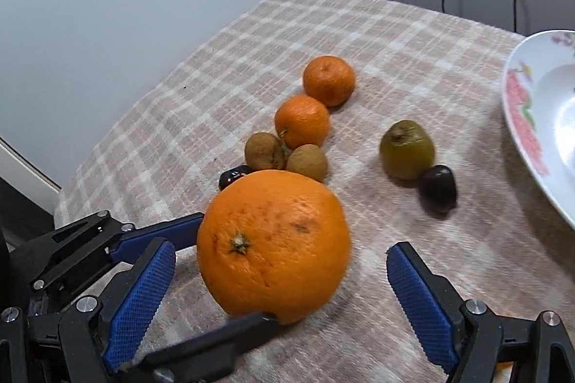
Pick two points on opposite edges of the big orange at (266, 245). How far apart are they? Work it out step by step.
Actual size: about 6.6 cm
Opposite edges: (197, 235), (349, 257)
Apparent size = sqrt((349 - 197)^2 + (257 - 235)^2) = 154 px
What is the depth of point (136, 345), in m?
0.07
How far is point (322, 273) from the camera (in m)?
0.11
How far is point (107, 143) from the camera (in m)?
0.33
